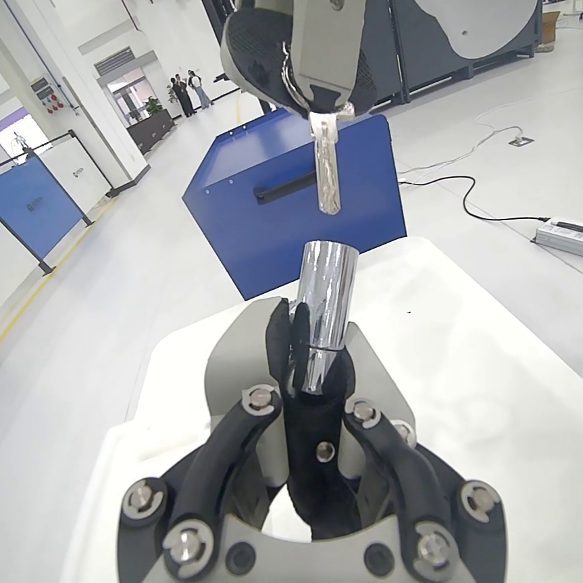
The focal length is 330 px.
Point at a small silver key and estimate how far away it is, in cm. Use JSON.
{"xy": [322, 123], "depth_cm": 11.4}
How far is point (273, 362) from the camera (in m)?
0.098
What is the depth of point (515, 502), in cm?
28.1
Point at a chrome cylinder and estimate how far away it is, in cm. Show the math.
Location: (328, 269)
Endpoints: (308, 392), (332, 242)
Size in pixels = √((332 - 308)² + (392 - 242)²) = 152 px
Physical size ≈ 5.1 cm
Depth = focal length × physical size / size in pixels = 330 × 5.1 / 152 = 11.1 cm
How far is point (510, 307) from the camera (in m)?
1.206
